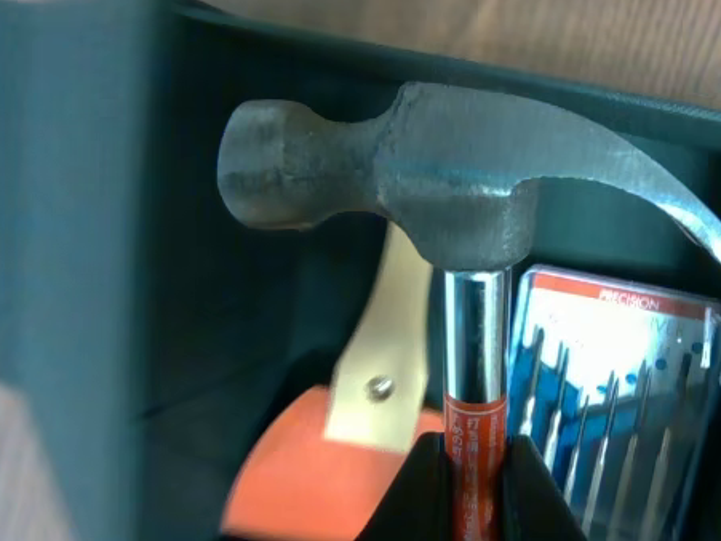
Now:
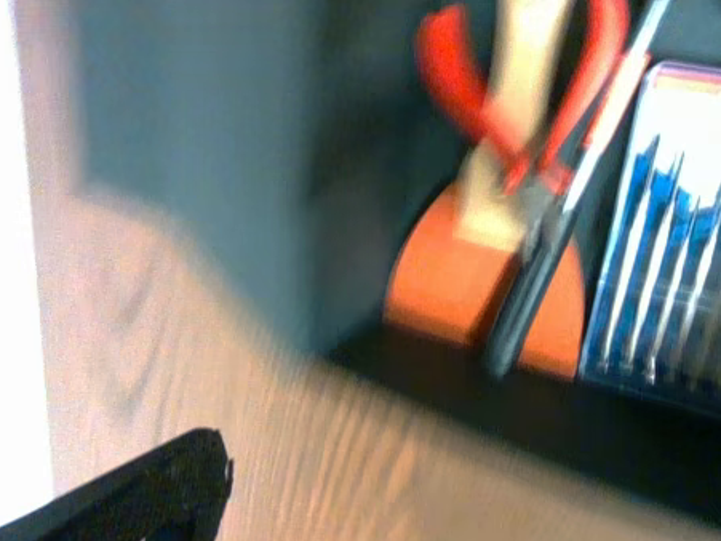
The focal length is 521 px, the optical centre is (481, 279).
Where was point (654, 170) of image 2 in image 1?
[539, 366]
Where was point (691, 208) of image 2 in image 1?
[581, 405]
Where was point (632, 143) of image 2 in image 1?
[514, 339]
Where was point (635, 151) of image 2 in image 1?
[518, 347]
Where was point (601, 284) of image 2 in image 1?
hidden
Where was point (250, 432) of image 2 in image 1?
out of view
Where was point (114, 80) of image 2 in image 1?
out of view
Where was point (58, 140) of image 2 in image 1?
out of view
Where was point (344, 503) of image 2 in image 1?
out of view
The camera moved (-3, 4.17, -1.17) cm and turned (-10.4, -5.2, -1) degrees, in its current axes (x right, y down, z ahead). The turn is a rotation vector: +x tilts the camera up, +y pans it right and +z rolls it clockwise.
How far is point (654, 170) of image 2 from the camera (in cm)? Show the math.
Same point in image 1: (539, 366)
Lens distortion: small
Corrected for the turn = (539, 366) rotated by (10.4, 5.2, 1) degrees = (586, 273)
Parallax in y = 273 - 170 = 103 px
Pixels from centre = 273 - 279 = -6 px
Depth = (focal length * move down - pixels from centre * move ahead) / parallax = (521 * 4.17 - (-6) * (-1.17)) / 103 = (2172.57 - 7.02) / 103 = 2165.55 / 103 = 21.0 cm
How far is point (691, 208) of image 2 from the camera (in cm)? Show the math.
Same point in image 1: (581, 405)
Lens distortion: small
Corrected for the turn = (581, 405) rotated by (10.4, 5.2, 1) degrees = (626, 312)
Parallax in y = 312 - 208 = 104 px
Pixels from centre = 312 - 279 = 33 px
Depth = (focal length * move down - pixels from centre * move ahead) / parallax = (521 * 4.17 - 33 * (-1.17)) / 104 = (2172.57 - (-38.61)) / 104 = 2211.18 / 104 = 21.3 cm
